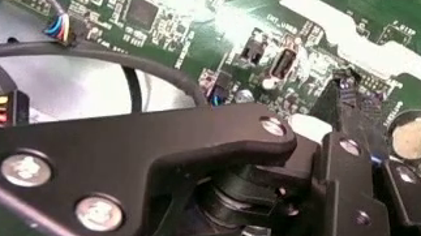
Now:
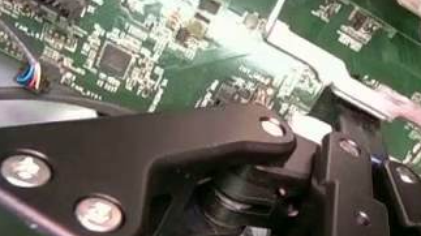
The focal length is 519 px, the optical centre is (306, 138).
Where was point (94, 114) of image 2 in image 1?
[120, 72]
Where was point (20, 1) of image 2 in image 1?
out of view
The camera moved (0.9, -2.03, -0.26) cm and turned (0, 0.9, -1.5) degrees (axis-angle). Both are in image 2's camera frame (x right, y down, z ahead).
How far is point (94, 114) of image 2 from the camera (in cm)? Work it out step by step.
Same point in image 1: (120, 72)
Lens distortion: small
With the camera's turn undone = (120, 72) rotated by (0, -0.9, 1.5) degrees = (113, 67)
Shift in y = 67 - 114 = -47 px
Pixels from centre = 67 - 138 = -71 px
Depth = (focal length · move down - pixels from centre · move ahead) / shift = (519 · (-2.03) - (-71) · (-0.26)) / (-47) = (-1053.57 - 18.46) / (-47) = -1072.03 / (-47) = 22.8 cm
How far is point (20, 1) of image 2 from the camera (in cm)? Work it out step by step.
Same point in image 1: out of view, so can't triangulate
Estimated depth ≈ 19.5 cm
